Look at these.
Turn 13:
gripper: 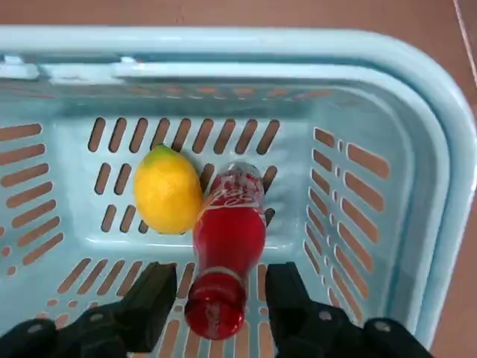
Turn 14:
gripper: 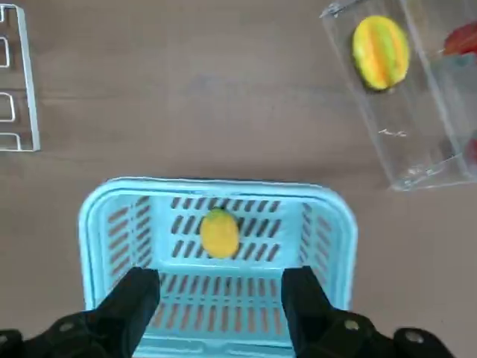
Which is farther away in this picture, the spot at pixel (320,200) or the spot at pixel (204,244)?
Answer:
the spot at pixel (204,244)
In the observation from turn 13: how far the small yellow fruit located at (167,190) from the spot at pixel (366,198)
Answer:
16.1 cm
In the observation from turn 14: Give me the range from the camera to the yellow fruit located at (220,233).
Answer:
46.4 cm
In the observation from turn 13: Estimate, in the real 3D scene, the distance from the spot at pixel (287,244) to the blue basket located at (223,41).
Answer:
25.8 cm
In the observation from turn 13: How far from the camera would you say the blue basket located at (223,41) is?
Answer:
10.1 cm
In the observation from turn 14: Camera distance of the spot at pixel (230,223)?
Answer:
47.1 cm
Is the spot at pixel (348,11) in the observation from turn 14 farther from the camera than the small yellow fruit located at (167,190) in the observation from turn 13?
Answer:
yes
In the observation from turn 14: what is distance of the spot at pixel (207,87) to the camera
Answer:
47.2 cm
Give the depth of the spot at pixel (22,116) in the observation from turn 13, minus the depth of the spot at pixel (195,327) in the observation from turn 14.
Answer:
-15.3 cm
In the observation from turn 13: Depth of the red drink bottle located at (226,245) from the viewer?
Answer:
16.8 cm
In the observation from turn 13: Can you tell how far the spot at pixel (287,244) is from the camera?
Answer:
32.2 cm
